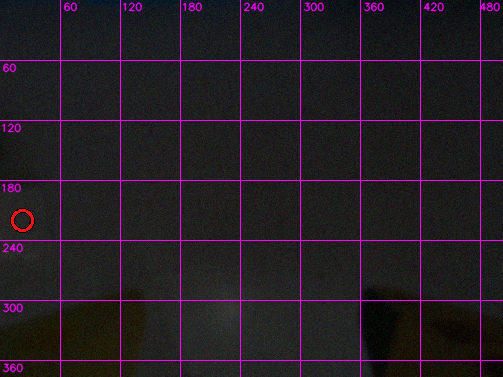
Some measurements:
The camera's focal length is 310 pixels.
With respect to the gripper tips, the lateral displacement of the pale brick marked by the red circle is 0.129 metres left.
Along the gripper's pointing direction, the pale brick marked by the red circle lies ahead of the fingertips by 0.079 metres.
